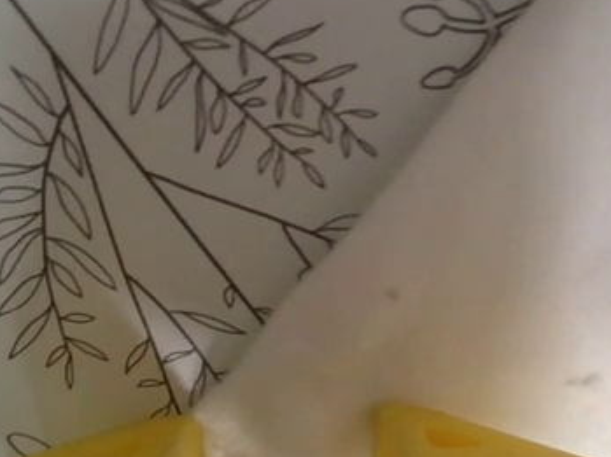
Would you say the t-shirt at [583, 203] is left or right of the gripper?
Right
In the tool frame, what's the up-or-down component of the offset to the t-shirt at [583, 203] from the tool axis?
34 millimetres up
